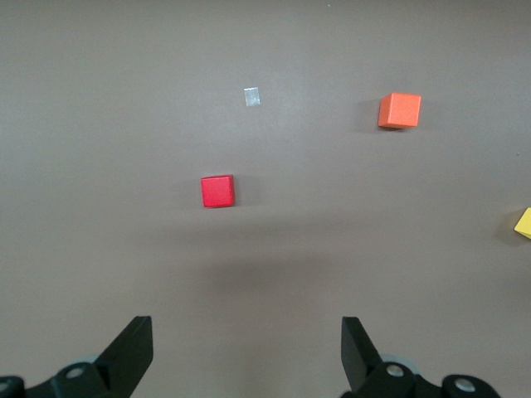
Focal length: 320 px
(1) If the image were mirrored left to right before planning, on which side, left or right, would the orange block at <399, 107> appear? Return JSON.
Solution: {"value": "left"}
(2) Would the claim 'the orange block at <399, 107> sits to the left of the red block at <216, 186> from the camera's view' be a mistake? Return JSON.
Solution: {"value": "yes"}
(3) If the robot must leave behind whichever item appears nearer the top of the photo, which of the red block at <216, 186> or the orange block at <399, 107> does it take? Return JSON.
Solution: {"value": "the red block"}
